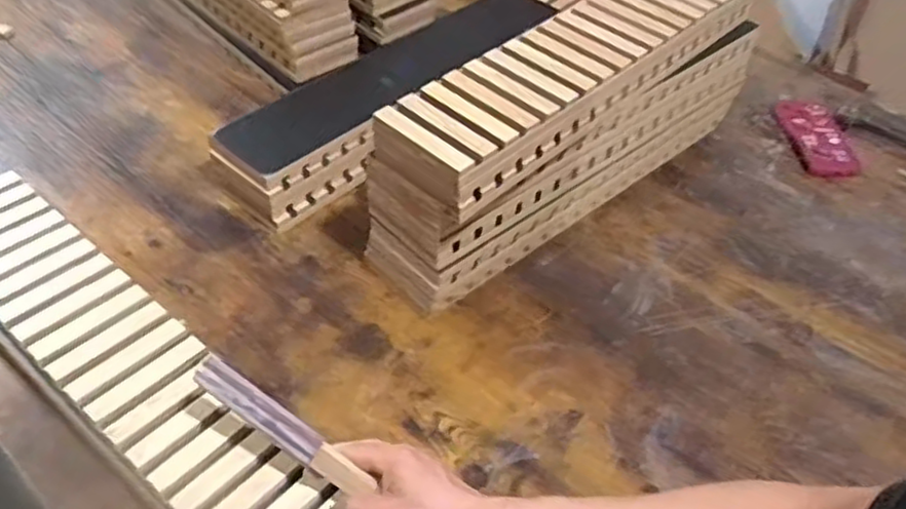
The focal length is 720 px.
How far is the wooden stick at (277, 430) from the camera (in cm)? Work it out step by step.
Endpoints: (199, 364), (367, 492)
Real size ~ 16.6 cm
Size in pixels = sqrt((367 - 199)**2 + (492 - 364)**2) = 211 px
Depth = focal length * real size / size in pixels = 720 * 16.6 / 211 = 56.6 cm
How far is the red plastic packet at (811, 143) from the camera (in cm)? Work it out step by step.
Endpoints: (795, 100), (840, 177)
Real size ~ 13.0 cm
Size in pixels = sqrt((840 - 795)**2 + (177 - 100)**2) = 89 px
Depth = focal length * real size / size in pixels = 720 * 13.0 / 89 = 105.2 cm
